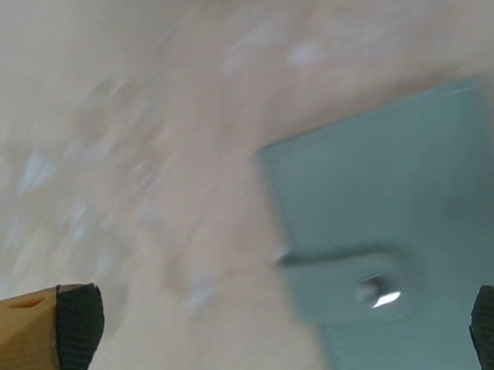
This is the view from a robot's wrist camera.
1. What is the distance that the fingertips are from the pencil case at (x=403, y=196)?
roughly 0.056 m
